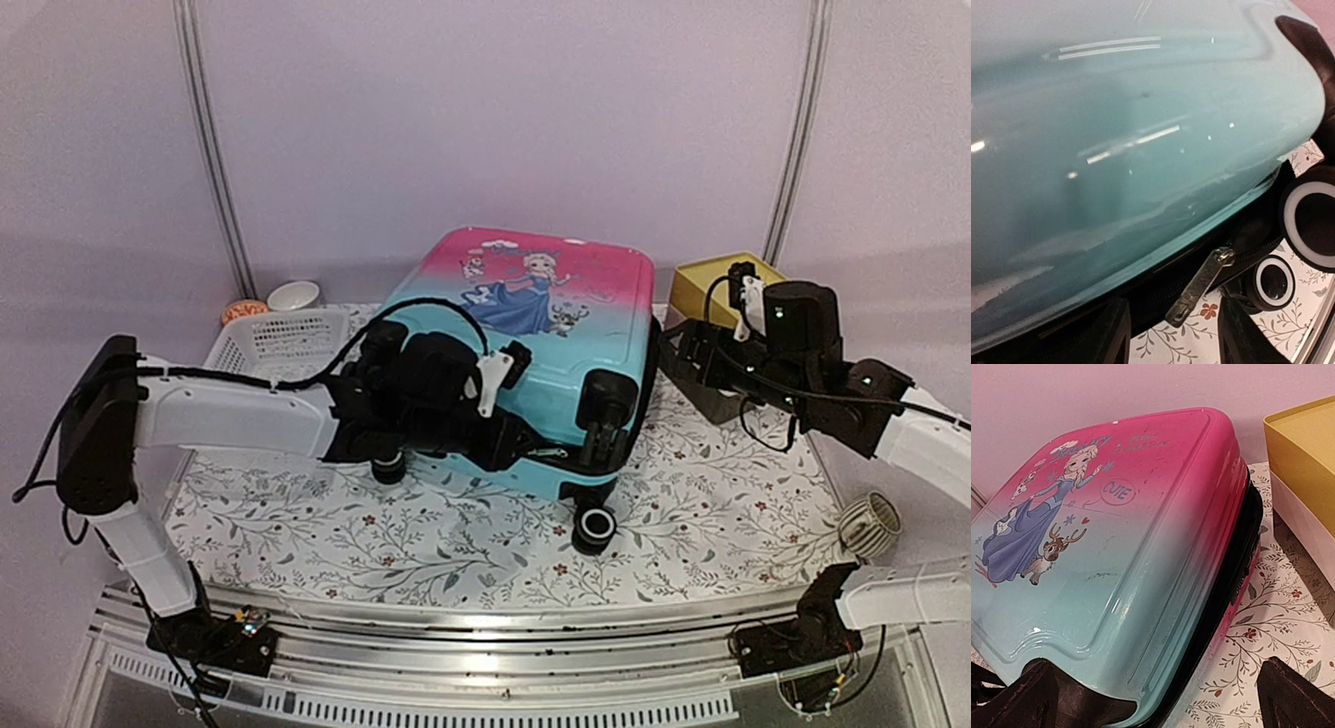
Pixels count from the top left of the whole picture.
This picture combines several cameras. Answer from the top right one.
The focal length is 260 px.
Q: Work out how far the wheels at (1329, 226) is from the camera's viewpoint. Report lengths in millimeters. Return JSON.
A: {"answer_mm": 99}
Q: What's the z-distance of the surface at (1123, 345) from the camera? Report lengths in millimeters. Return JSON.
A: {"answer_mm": 84}
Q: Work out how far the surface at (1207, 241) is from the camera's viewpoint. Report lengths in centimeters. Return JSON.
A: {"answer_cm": 13.8}
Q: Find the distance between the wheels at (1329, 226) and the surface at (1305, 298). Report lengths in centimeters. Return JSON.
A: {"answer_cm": 21.4}
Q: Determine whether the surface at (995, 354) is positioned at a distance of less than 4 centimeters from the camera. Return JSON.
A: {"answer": false}
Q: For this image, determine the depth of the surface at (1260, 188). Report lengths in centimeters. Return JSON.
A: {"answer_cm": 13.0}
